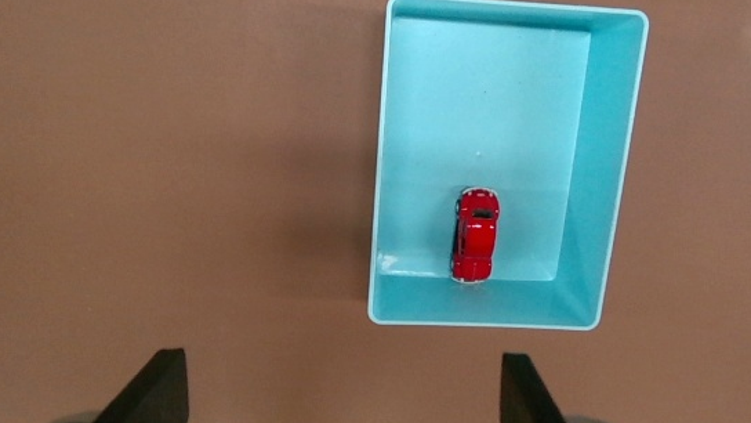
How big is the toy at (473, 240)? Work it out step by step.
True size ≈ 11.0 cm
Edge pixels: (468, 283), (480, 188)
Size in pixels = √((480 - 468)² + (283 - 188)²) = 96 px
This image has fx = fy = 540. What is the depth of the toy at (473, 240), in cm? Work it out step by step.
Depth = focal length × true size / size in pixels = 540 × 11.0 / 96 = 61.9 cm
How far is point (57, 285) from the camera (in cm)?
61.8
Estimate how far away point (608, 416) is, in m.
0.686
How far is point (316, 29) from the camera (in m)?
0.570
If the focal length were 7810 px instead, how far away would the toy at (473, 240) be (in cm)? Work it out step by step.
Depth = focal length × true size / size in pixels = 7810 × 11.0 / 96 = 894.9 cm
